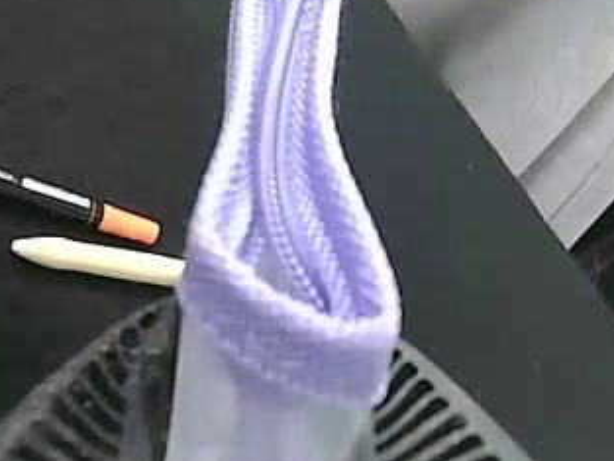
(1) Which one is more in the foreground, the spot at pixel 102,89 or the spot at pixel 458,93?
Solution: The spot at pixel 102,89
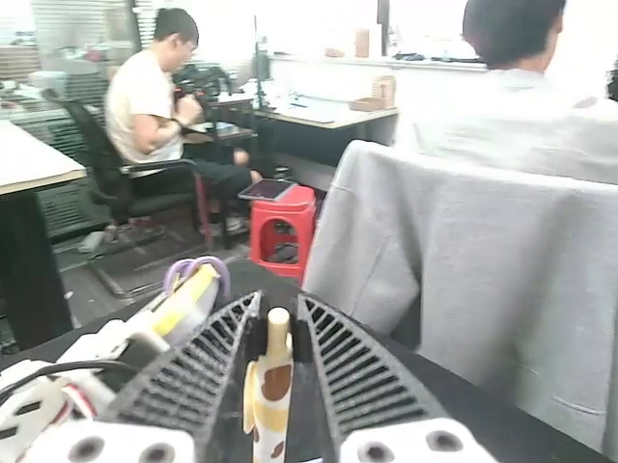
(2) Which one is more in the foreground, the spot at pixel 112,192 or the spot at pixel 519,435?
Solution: The spot at pixel 519,435
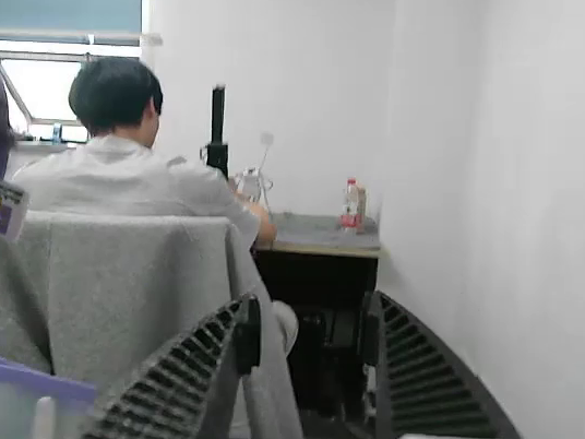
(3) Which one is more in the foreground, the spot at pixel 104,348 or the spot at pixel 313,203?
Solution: The spot at pixel 104,348
